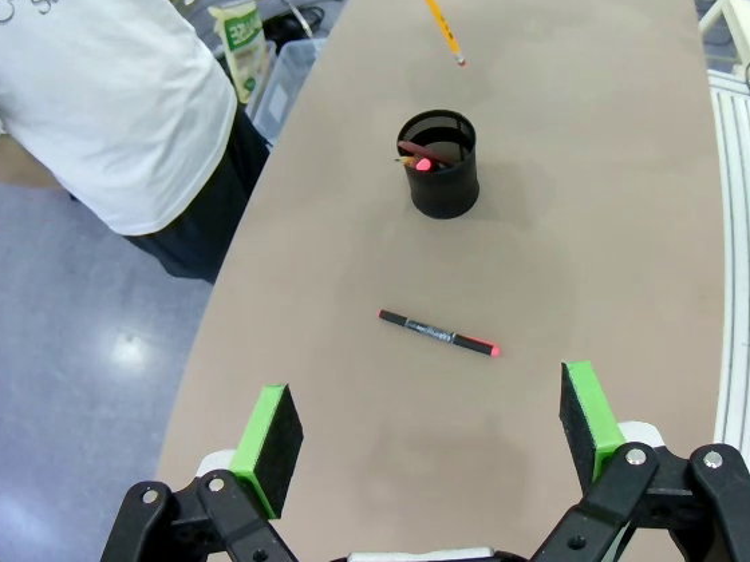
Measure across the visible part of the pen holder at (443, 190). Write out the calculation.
Physical span ≈ 12.4 cm
Opposite edges: (429, 111), (456, 216)
Span in the image = sqrt((456 - 429)^2 + (216 - 111)^2) = 108 px
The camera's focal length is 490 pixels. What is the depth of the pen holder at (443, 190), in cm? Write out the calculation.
Distance = focal length * physical span / span in the image = 490 * 12.4 / 108 = 56.3 cm
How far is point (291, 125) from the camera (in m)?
0.67
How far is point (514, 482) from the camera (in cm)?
44.1
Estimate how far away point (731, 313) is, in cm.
60.0
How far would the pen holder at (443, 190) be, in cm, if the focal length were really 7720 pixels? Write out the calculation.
Distance = focal length * physical span / span in the image = 7720 * 12.4 / 108 = 886.4 cm
